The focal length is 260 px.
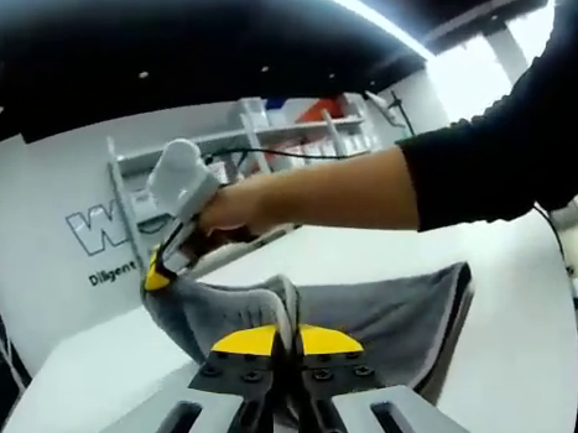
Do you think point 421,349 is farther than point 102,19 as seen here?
No

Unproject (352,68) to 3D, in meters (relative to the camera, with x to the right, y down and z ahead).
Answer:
(1.124, -2.584, 4.002)

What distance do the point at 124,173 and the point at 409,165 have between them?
2.704 metres

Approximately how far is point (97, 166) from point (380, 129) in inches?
199.23

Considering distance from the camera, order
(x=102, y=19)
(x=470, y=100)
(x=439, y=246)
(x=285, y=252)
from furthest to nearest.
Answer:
(x=470, y=100), (x=102, y=19), (x=285, y=252), (x=439, y=246)

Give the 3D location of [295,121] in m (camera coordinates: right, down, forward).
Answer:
(0.109, -1.599, 4.253)

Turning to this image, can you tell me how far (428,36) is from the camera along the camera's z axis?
141.47 inches

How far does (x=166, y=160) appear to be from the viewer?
240 mm

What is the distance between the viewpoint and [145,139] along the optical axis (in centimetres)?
265.3

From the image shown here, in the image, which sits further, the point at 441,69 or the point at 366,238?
the point at 441,69

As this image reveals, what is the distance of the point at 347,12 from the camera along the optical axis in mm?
2518

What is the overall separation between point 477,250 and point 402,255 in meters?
0.150

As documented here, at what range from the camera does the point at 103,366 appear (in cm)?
36.7

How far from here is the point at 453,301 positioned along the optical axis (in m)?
0.216

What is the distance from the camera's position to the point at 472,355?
0.156 metres

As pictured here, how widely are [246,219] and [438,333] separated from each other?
228mm

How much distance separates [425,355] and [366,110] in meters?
5.412

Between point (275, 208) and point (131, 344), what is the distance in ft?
1.633

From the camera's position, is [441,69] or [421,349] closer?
[421,349]

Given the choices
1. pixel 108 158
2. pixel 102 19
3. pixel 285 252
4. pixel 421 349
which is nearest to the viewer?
pixel 421 349

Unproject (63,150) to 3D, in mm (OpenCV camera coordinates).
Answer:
(-2405, -689, 1968)

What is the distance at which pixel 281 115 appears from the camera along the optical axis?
326.6 cm

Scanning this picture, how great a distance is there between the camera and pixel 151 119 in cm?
274.2
